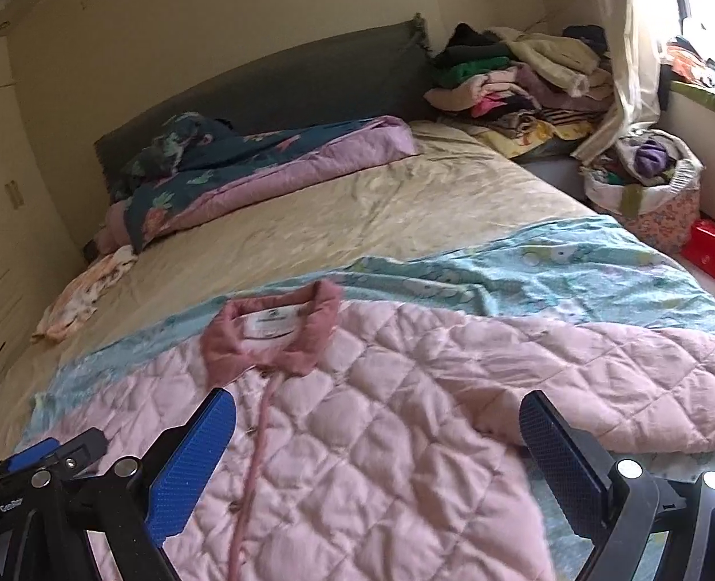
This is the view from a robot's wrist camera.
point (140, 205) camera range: 1260 millimeters
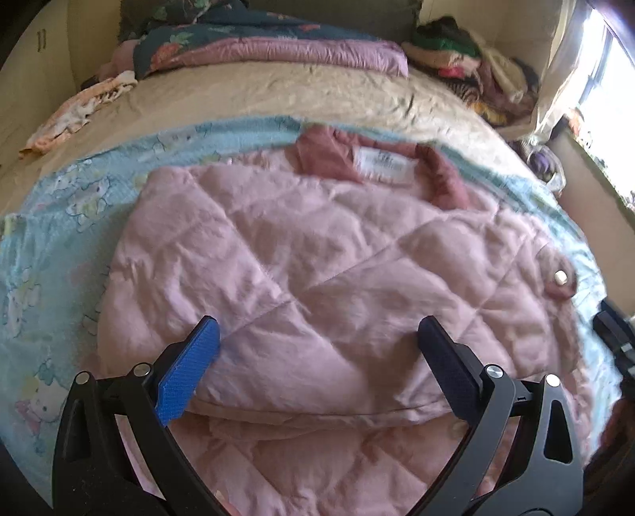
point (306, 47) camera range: 706 millimeters
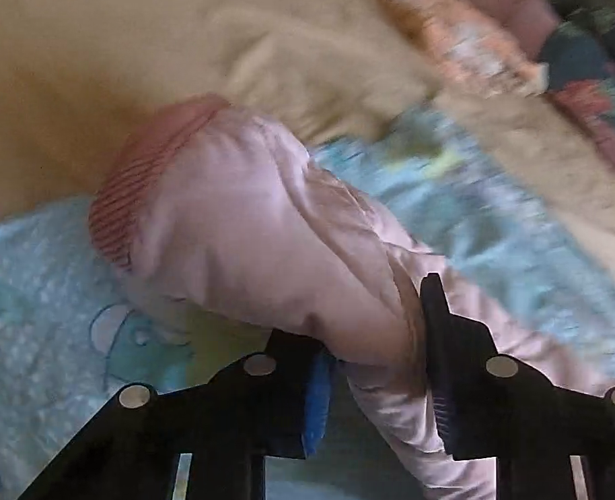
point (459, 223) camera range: 347 millimeters
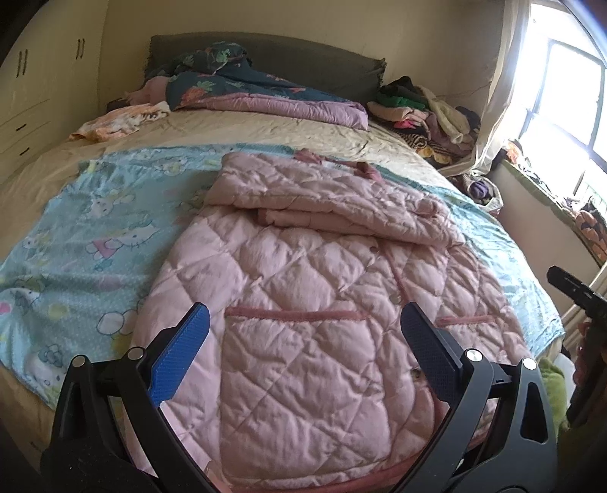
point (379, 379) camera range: 181 millimeters
